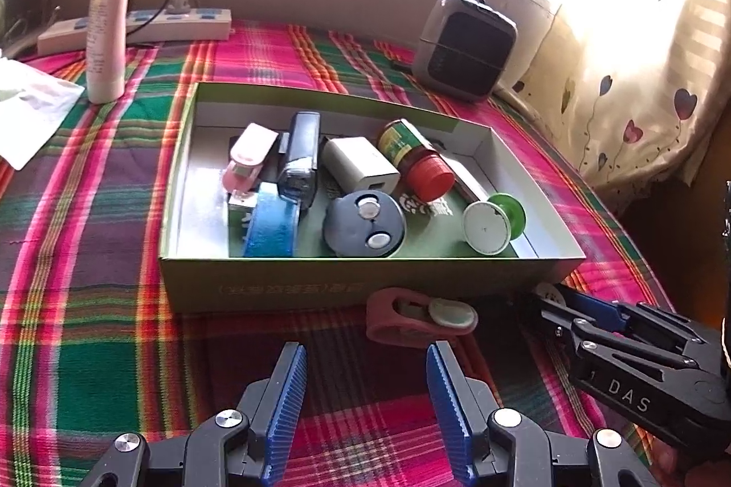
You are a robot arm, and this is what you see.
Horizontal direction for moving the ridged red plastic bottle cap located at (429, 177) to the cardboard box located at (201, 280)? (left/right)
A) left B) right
A
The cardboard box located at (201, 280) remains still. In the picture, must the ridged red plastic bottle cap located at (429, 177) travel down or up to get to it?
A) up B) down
B
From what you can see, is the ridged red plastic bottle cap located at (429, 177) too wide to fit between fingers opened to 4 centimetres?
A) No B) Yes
A
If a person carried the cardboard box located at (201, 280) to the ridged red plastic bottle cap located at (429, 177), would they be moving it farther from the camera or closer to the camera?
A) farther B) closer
A
